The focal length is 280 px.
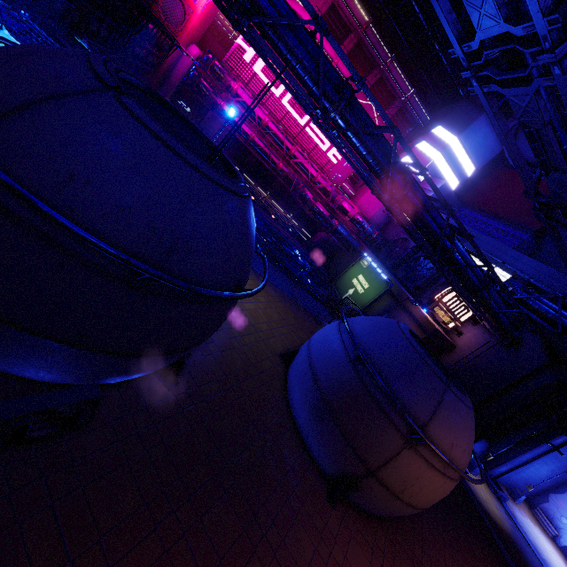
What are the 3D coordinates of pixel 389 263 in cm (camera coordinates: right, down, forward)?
(1297, -244, 3472)

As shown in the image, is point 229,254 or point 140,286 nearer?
point 140,286

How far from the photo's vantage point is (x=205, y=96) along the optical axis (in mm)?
34531

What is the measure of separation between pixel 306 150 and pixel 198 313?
129 feet

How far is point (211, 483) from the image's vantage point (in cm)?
677

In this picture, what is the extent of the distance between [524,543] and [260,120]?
1861 inches

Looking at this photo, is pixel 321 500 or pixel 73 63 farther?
pixel 321 500

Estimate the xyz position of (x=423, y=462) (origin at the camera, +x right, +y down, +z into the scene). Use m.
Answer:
(4.31, 5.54, 8.76)

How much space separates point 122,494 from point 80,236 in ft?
16.1

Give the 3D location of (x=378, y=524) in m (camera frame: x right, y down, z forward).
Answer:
(3.43, 8.66, 10.20)

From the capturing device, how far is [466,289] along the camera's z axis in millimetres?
19234

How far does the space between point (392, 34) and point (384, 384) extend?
5119 centimetres

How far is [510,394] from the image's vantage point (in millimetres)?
19625

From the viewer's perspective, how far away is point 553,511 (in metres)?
28.6

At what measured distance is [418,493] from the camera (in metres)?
8.98

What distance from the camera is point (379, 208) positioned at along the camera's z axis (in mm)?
40688

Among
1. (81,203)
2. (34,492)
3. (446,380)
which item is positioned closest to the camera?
(81,203)

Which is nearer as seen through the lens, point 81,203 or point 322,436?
point 81,203

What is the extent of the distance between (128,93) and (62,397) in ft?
17.9

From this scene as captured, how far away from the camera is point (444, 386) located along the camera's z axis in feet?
31.4

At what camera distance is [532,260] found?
23.6 metres

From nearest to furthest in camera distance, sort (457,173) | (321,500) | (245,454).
1. (245,454)
2. (321,500)
3. (457,173)

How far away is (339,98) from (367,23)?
33.4 metres
